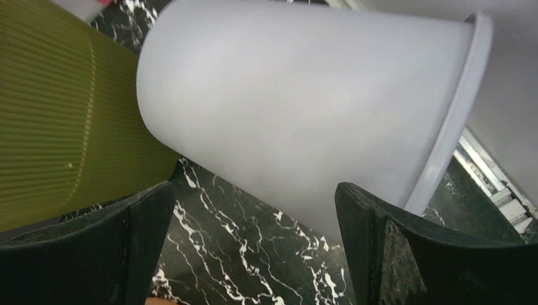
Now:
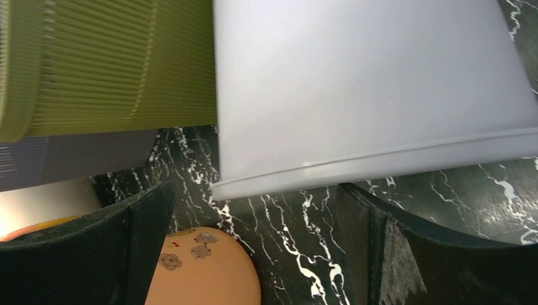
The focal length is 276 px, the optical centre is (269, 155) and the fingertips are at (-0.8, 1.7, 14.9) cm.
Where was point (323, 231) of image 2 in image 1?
[262, 270]
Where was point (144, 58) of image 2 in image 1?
[82, 135]
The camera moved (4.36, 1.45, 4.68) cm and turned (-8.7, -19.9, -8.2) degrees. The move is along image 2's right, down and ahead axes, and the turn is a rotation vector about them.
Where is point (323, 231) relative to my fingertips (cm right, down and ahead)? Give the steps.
Same point in image 1: (262, 270)
Lens distortion: small
With the camera's turn undone = (262, 270) rotated by (8.7, 19.9, 8.2) degrees = (345, 232)
Parallax in x = 345 - 323 = 22 px
Pixels from centre = 345 - 269 = 76 px
Depth = (focal length × move right - pixels from centre × move ahead) / parallax = (276 × 4.36 - 76 × 4.68) / 22 = (1203.36 - 355.68) / 22 = 847.68 / 22 = 38.5 cm
Right of the camera = (x - centre x) × depth / focal length = (323 - 269) × 38.5 / 276 = 7.5 cm
Down from the camera = (y - centre y) × depth / focal length = (231 - 155) × 38.5 / 276 = 10.6 cm
From the fingertips = (right, down, depth) - fingertips = (7.5, 10.6, 38.5) - (-0.8, 1.7, 14.9) = (8.3, 8.9, 23.6) cm
Between the fingers? no
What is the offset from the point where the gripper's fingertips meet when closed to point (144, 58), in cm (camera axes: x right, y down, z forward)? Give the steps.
Same point in image 1: (82, 135)
Lens distortion: small
With the camera's turn undone = (82, 135) rotated by (8.7, 19.9, 8.2) degrees = (203, 81)
Parallax in x = 203 - 144 = 59 px
Pixels from centre = 203 - 269 = -66 px
Depth = (focal length × move right - pixels from centre × move ahead) / parallax = (276 × 4.36 - (-66) × 4.68) / 59 = (1203.36 - (-308.88)) / 59 = 1512.24 / 59 = 25.6 cm
Right of the camera = (x - centre x) × depth / focal length = (144 - 269) × 25.6 / 276 = -11.6 cm
Down from the camera = (y - centre y) × depth / focal length = (58 - 155) × 25.6 / 276 = -9.0 cm
From the fingertips = (right, down, depth) - fingertips = (-11.6, -9.0, 25.6) - (-0.8, 1.7, 14.9) = (-10.8, -10.7, 10.7) cm
Between the fingers? no
